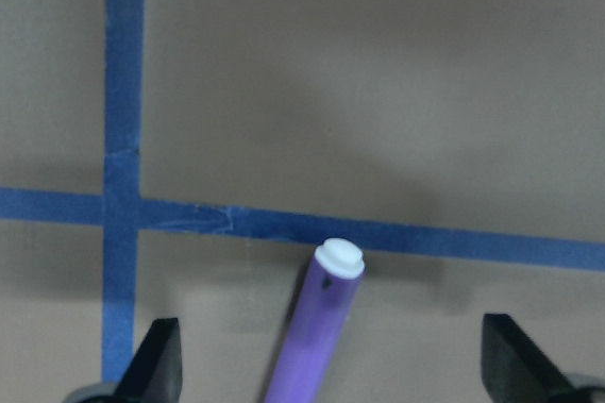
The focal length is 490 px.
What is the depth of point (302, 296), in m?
0.152
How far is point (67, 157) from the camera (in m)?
0.141
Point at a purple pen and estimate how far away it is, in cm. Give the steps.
Position in the image: (335, 269)
Endpoints: (293, 317), (339, 333)
Size in the image = sqrt((339 - 293)^2 + (333 - 317)^2) = 49 px
Actual size: about 1.5 cm
Depth = focal length * actual size / size in the image = 490 * 1.5 / 49 = 15.0 cm
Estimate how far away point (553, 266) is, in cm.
15.9
